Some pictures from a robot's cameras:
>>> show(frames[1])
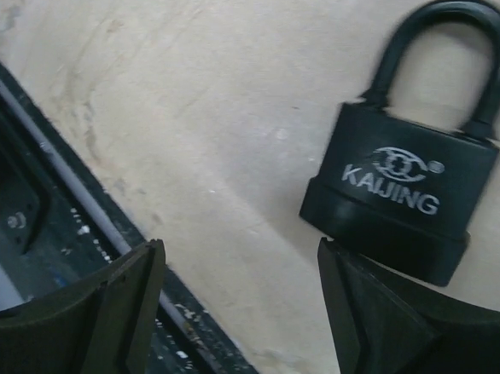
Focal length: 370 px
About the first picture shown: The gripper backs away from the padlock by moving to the left.
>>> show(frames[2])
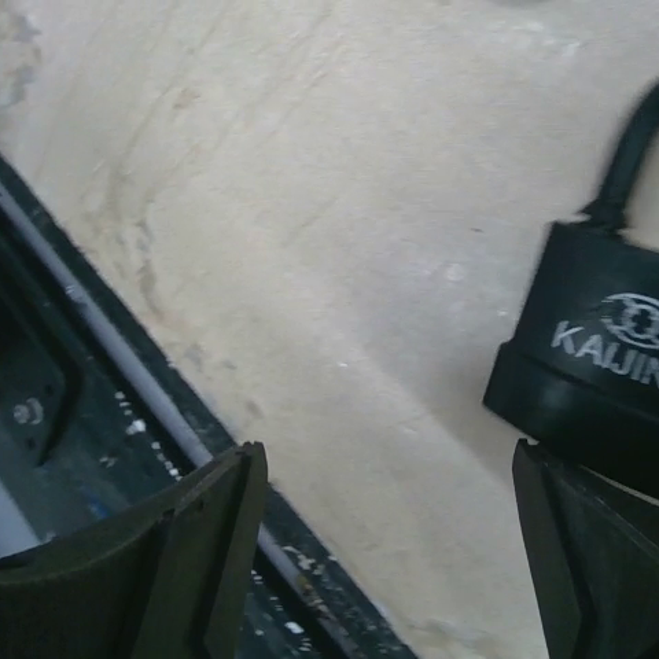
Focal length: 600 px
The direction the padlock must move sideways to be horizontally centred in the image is left.
